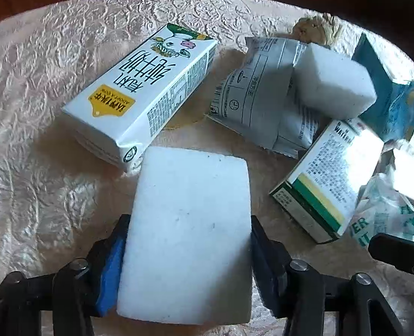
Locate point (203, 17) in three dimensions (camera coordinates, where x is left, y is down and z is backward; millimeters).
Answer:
(0, -170, -225)

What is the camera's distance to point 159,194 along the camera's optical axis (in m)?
0.101

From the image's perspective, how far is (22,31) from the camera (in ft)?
0.630

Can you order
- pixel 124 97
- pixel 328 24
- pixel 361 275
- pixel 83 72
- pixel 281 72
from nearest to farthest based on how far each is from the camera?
pixel 361 275, pixel 124 97, pixel 281 72, pixel 83 72, pixel 328 24

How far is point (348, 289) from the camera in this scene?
6.6 cm

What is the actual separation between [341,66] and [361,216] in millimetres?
98

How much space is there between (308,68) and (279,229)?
0.104m

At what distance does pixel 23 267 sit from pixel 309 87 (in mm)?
213

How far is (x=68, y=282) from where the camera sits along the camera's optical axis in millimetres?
59

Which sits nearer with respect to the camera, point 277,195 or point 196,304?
point 196,304

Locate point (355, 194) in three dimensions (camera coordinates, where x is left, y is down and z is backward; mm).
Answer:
(-94, 17, -125)

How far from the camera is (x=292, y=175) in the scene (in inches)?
4.95

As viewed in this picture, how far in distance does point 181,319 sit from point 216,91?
141 mm

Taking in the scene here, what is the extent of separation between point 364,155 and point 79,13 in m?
0.335

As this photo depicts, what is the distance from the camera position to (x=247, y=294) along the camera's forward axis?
0.282ft

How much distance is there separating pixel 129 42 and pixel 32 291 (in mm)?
218

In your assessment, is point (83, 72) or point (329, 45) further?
point (329, 45)

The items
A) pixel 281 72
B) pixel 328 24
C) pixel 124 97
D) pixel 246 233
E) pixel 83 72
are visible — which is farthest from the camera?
pixel 328 24

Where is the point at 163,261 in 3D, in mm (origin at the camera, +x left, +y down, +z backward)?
(17, 38, -87)

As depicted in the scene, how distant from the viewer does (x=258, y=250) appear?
9.0cm

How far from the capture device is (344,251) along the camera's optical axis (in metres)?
0.133

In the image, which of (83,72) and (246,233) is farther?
(83,72)

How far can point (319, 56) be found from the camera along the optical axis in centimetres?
12.9
